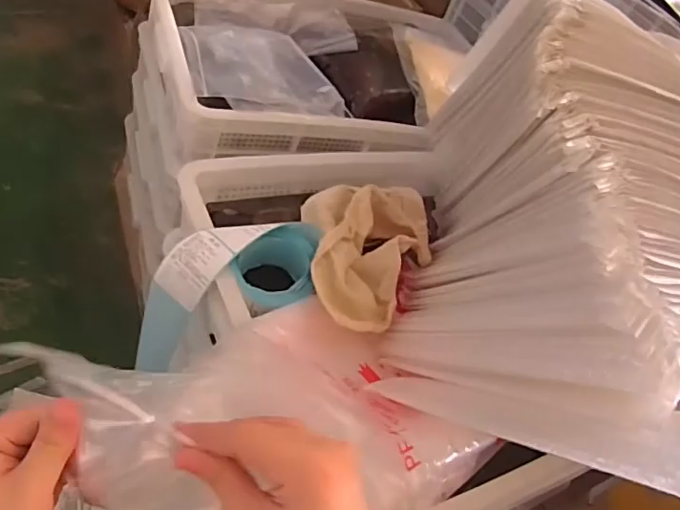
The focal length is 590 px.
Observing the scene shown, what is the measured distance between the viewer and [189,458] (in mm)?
253

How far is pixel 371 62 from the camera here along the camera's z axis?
85.8cm

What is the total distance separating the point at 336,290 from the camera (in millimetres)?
497

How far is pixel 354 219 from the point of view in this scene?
1.872ft

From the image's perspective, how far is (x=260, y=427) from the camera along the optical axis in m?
0.255

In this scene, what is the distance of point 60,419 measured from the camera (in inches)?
9.66

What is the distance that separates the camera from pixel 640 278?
292 millimetres

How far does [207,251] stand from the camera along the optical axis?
50.1cm
